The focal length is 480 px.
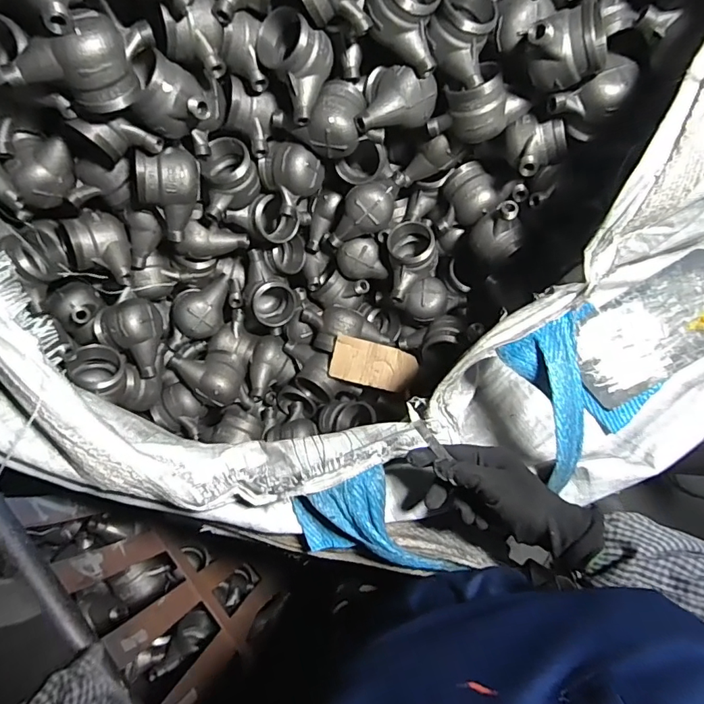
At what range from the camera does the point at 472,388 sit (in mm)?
634

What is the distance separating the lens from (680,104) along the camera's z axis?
46.3cm

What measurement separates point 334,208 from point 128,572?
735 mm

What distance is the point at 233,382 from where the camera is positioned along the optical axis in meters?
0.825

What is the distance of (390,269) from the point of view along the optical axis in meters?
0.846

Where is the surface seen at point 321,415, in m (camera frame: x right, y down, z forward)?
(-0.056, 0.120, 0.892)

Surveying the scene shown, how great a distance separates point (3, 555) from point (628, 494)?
133.9cm

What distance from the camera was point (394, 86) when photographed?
650mm

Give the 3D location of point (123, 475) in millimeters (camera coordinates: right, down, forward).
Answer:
(-235, 127, 490)

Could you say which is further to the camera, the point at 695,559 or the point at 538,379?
the point at 538,379

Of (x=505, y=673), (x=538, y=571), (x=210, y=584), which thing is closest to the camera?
(x=505, y=673)

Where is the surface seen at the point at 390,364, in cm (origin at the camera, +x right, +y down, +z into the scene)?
(6.7, 2.1, 81.6)

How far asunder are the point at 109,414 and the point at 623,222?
0.628 meters

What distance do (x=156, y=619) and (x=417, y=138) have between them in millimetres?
790

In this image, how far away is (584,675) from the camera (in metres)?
0.249

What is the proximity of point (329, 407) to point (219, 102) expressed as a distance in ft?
1.740

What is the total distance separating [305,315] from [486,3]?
0.521 metres

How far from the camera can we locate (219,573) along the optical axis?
3.010 ft

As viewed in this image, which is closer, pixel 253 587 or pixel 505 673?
pixel 505 673

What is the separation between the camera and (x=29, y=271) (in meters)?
0.672

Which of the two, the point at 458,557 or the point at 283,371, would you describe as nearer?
the point at 458,557

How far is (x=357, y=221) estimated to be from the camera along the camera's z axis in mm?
790

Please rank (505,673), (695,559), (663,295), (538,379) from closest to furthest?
(505,673), (695,559), (538,379), (663,295)
